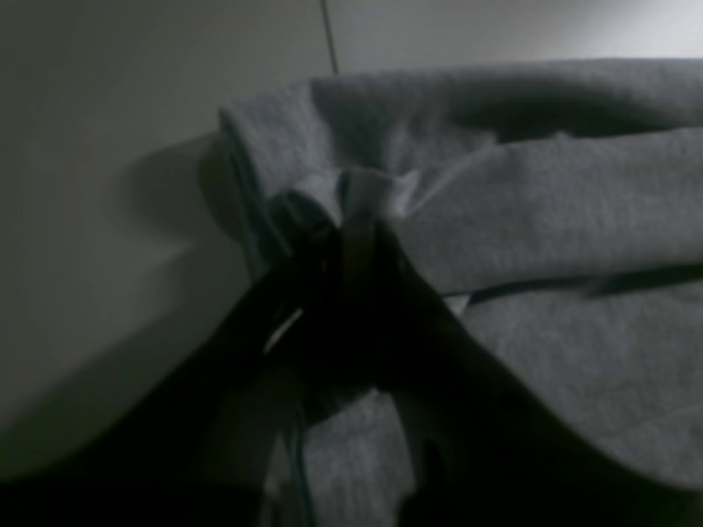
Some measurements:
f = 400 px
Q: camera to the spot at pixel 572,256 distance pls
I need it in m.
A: 0.131 m.
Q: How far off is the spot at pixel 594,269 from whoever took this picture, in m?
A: 0.136 m.
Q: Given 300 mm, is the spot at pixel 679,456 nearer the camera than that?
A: Yes.
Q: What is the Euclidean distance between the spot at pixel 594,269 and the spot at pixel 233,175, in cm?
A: 12.2 cm.
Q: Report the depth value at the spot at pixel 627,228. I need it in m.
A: 0.138 m.
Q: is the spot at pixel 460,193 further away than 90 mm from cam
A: Yes.
